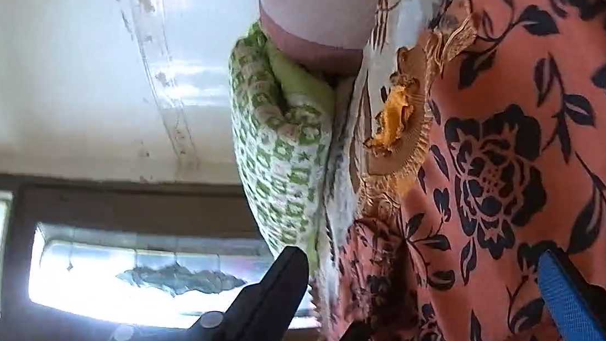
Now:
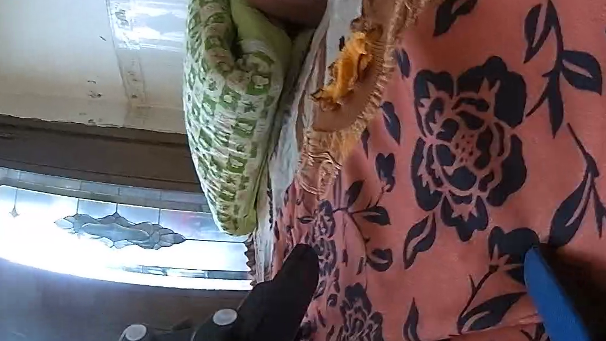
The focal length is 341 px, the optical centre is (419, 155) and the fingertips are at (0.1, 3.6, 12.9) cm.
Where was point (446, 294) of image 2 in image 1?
[495, 303]
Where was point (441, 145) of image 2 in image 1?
[471, 180]
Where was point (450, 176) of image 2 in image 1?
[480, 205]
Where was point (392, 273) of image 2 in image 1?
[455, 290]
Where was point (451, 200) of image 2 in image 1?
[483, 226]
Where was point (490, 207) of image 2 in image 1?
[515, 227]
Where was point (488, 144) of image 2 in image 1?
[510, 176]
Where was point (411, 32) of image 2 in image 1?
[438, 85]
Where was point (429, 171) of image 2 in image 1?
[466, 202]
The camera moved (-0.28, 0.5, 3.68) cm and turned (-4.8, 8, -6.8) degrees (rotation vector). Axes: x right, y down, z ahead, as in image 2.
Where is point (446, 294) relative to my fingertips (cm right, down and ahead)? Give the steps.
Same point in image 1: (495, 303)
Lens distortion: too large to triangulate
Depth ≈ 14.4 cm
Right of the camera ≈ 1.2 cm
Down from the camera ≈ 6.3 cm
Offset = (right, down, depth) - fingertips = (1.2, 6.3, 14.4) - (0.1, 3.6, 12.9) = (1.1, 2.7, 1.5) cm
Between the fingers? no
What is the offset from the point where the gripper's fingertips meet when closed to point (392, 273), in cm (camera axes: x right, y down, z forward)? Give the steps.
Same point in image 1: (455, 290)
Lens distortion: too large to triangulate
Depth ≈ 18.5 cm
Right of the camera ≈ -1.5 cm
Down from the camera ≈ 6.7 cm
Offset = (right, down, depth) - fingertips = (-1.5, 6.7, 18.5) - (0.1, 3.6, 12.9) = (-1.6, 3.1, 5.6) cm
Between the fingers? no
